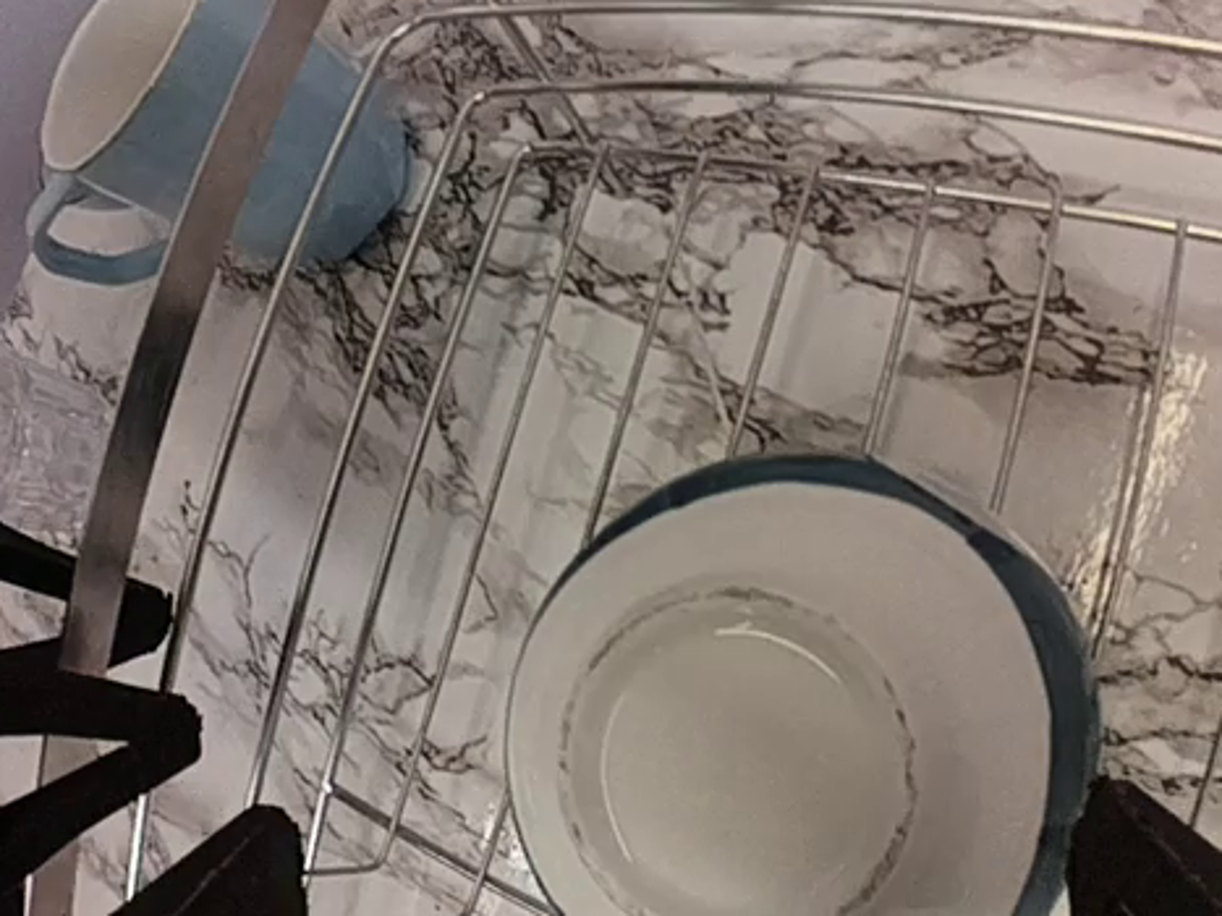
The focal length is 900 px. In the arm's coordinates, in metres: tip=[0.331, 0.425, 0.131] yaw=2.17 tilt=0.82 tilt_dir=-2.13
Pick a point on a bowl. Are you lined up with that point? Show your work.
Bowl: at (807, 715)
Going straight down, the gripper lands at: (762, 821)
Offset right in the image ≈ 0.007 m
Offset up in the image ≈ 0.016 m
Image right, in the arm's axes = (cos(yaw), sin(yaw)) = (cos(2.17), sin(2.17)) = (-0.564, 0.826)
Image up, in the arm's axes = (-sin(yaw), cos(yaw)) = (-0.826, -0.564)
Move = offset right × image right + offset up × image up = 0.007 × (-0.564, 0.826) + 0.016 × (-0.826, -0.564) = (-0.017, -0.003) m
Target = tip + move = (0.331, 0.425) + (-0.017, -0.003) = (0.314, 0.422) m
Length of the move = √((-0.017)² + (-0.003)²) = 0.017 m
Lined up (within 0.02 m)? 0.017 < 0.02, so yes
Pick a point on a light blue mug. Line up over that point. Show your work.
Light blue mug: at (121, 163)
Going straight down, the gripper lands at: (762, 821)
Offset right in the image ≈ -0.168 m
Offset up in the image ≈ 0.148 m
Image right, in the arm's axes = (cos(yaw), sin(yaw)) = (cos(2.17), sin(2.17)) = (-0.564, 0.826)
Image up, in the arm's axes = (-sin(yaw), cos(yaw)) = (-0.826, -0.564)
Move = offset right × image right + offset up × image up = -0.168 × (-0.564, 0.826) + 0.148 × (-0.826, -0.564) = (-0.027, -0.222) m
Target = tip + move = (0.331, 0.425) + (-0.027, -0.222) = (0.304, 0.203) m
Length of the move = √((-0.027)² + (-0.222)²) = 0.224 m
Lined up already (within 0.02 m)? 0.224 ≥ 0.02, so no
